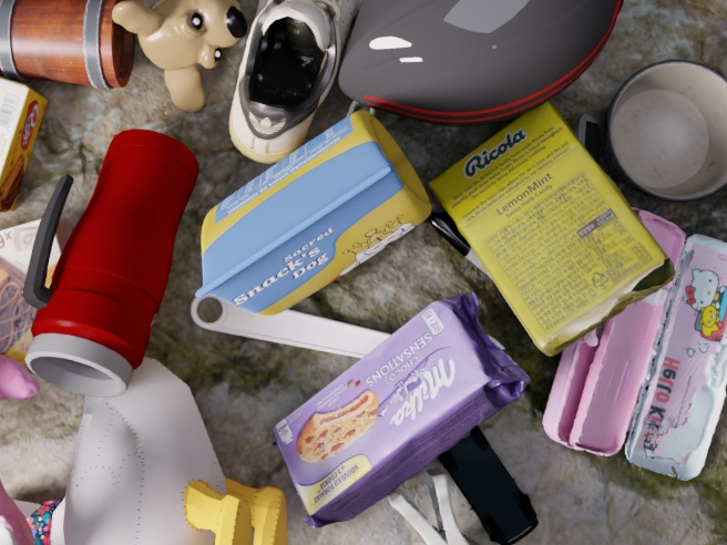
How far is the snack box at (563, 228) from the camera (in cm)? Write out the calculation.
Edge pixels: (487, 139), (611, 314)
Physical size across the line of sight ≈ 16.8 cm
Size in pixels = √((611 - 487)² + (314 - 139)²) = 214 px
Focal length ≈ 1020 px
Depth = focal length · physical size / size in pixels = 1020 · 16.8 / 214 = 80.1 cm
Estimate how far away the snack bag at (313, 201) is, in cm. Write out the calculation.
Edge pixels: (196, 296), (405, 155)
Physical size across the line of sight ≈ 18.6 cm
Size in pixels = √((405 - 196)² + (296 - 155)²) = 252 px
Depth = focal length · physical size / size in pixels = 1020 · 18.6 / 252 = 75.3 cm
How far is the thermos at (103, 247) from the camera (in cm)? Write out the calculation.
Edge pixels: (138, 129), (64, 389)
Physical size across the line of sight ≈ 20.7 cm
Size in pixels = √((138 - 64)² + (389 - 129)²) = 270 px
Depth = focal length · physical size / size in pixels = 1020 · 20.7 / 270 = 78.2 cm
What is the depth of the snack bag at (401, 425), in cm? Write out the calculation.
Edge pixels: (297, 492), (495, 341)
Physical size across the line of sight ≈ 19.5 cm
Size in pixels = √((495 - 297)² + (492 - 341)²) = 249 px
Depth = focal length · physical size / size in pixels = 1020 · 19.5 / 249 = 79.9 cm
